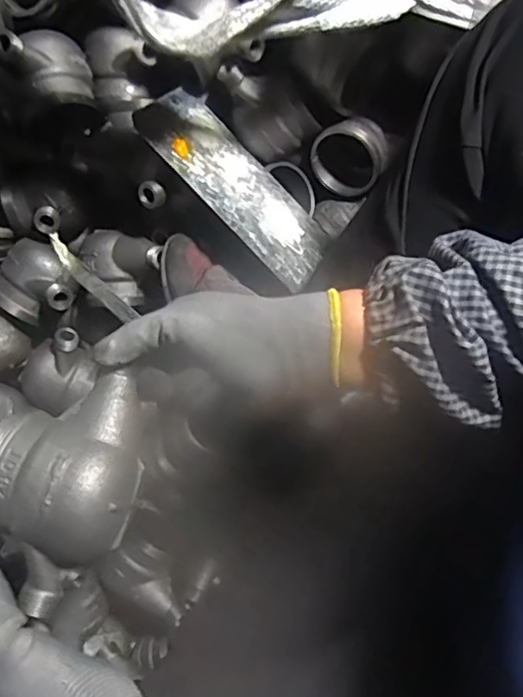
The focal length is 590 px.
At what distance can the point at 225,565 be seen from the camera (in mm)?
646

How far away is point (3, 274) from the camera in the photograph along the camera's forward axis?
63.0 cm

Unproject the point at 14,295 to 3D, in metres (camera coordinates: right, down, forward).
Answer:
(-0.259, -0.054, 0.630)

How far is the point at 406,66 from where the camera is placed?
0.592 metres

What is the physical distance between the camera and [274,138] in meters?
0.615

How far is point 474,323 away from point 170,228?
1.286 feet

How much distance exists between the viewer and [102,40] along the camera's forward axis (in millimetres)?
617

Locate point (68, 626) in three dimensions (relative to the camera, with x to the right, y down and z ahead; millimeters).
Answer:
(-205, 297, 622)

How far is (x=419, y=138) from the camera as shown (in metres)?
0.437

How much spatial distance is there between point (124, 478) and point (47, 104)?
41.7 cm

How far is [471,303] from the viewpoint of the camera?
326 mm

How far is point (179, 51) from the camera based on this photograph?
44.8 centimetres

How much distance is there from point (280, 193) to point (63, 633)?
0.514m

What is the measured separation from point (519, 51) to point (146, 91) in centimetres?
38.9

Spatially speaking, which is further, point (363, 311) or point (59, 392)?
point (59, 392)

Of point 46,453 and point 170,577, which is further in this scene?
point 170,577

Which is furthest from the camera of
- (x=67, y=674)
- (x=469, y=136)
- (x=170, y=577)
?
(x=170, y=577)

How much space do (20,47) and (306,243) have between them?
1.041 ft

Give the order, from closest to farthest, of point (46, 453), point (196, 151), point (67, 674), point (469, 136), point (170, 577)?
point (67, 674), point (46, 453), point (469, 136), point (196, 151), point (170, 577)

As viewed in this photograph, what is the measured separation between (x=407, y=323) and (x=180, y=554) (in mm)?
432

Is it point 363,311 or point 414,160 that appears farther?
point 414,160

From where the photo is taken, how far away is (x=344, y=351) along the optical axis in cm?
34.7

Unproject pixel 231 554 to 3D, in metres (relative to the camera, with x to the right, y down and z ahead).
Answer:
(-0.033, 0.230, 0.649)
